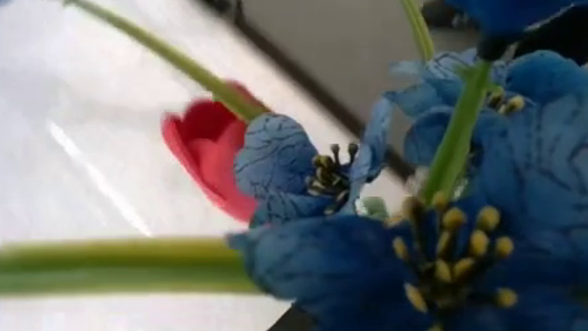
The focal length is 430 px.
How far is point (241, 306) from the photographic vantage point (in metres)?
0.402

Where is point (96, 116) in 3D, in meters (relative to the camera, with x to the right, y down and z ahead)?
(-0.203, -0.050, 0.459)

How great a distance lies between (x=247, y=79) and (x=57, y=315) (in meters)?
0.296

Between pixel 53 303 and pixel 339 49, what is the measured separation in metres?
0.383

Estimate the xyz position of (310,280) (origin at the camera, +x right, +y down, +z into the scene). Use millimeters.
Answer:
(3, 19, 71)

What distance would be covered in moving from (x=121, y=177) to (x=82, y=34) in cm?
16.8

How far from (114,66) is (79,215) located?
16.1 cm

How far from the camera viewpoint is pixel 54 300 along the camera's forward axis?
41.4 cm

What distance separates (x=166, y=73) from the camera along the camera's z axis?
467 millimetres

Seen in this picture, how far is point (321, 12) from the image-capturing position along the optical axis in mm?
478

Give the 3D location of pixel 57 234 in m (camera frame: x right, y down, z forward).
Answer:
(-0.232, 0.068, 0.430)

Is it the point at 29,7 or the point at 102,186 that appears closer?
the point at 102,186

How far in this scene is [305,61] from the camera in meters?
0.461

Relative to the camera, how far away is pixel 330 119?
0.443 m

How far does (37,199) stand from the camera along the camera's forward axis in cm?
44.0

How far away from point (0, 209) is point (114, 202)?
114 millimetres

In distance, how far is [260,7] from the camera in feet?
1.579

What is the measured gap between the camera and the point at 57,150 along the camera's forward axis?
45.2 cm

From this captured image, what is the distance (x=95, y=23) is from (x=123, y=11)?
0.032 m
